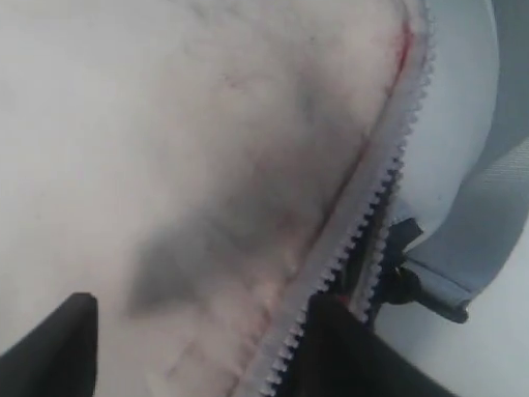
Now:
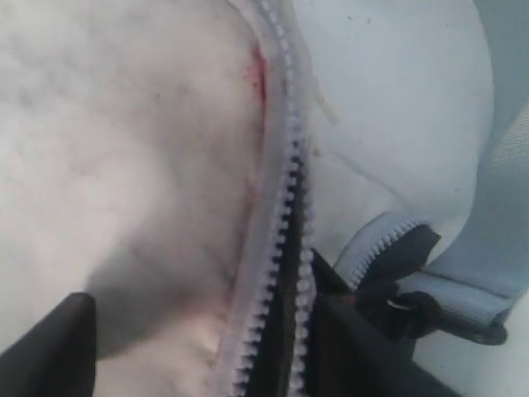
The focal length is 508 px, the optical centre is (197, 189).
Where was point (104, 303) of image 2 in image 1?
[211, 207]
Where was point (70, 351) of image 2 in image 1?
on the gripper
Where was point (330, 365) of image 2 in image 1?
on the gripper
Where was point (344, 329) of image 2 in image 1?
on the gripper
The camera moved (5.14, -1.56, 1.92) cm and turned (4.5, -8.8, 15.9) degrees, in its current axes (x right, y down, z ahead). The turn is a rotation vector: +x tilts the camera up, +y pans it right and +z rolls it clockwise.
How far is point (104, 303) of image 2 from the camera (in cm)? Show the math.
Same point in image 1: (211, 207)
Lens distortion: small
Corrected for the turn = (211, 207) rotated by (-4.5, 8.8, -15.9) degrees = (299, 232)
Shift in x = 299 - 104 = 195 px
Pixels from centre = 299 - 197 = 102 px
Depth = (focal length * move right - pixels from centre * move ahead) / shift = (508 * 5.14 - 102 * 1.92) / 195 = (2611.12 - 195.84) / 195 = 2415.28 / 195 = 12.4 cm
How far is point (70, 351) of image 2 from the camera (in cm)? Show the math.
Same point in image 1: it moves with the camera, so can't triangulate
Estimated depth ~ 9.5 cm
